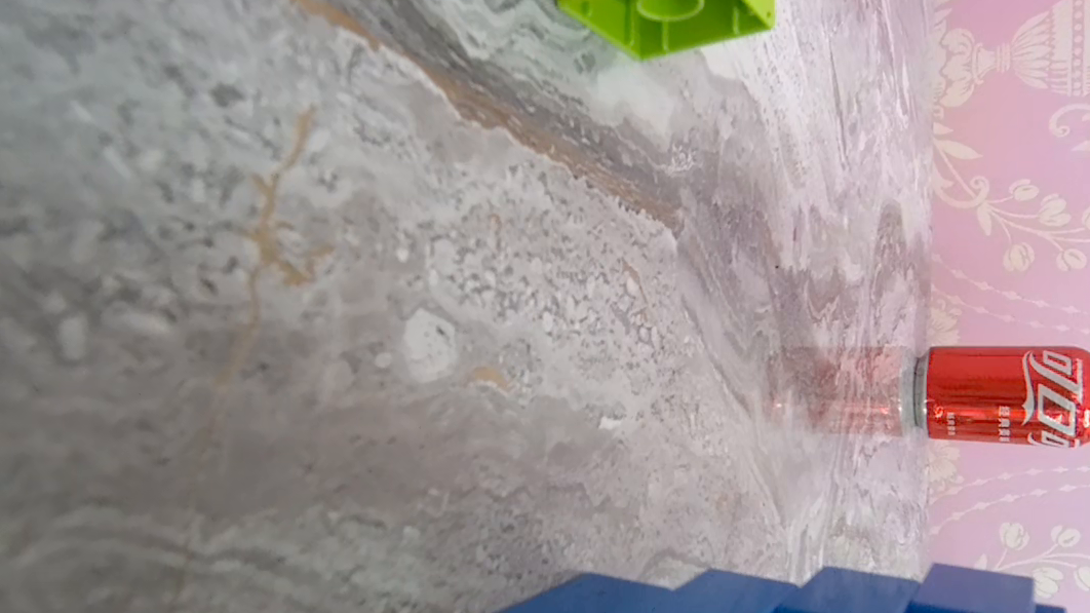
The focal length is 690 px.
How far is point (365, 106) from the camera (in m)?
0.093
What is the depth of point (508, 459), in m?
0.119
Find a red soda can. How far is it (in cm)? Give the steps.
Pixel: (1016, 393)
Edges: (1008, 443), (1011, 347)
Apparent size = √((1011 − 1008)² + (443 − 347)²) = 96 px
Actual size ≈ 6.3 cm
Depth = focal length × actual size ÷ apparent size = 690 × 6.3 ÷ 96 = 45.3 cm
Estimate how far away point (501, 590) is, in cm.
11.8
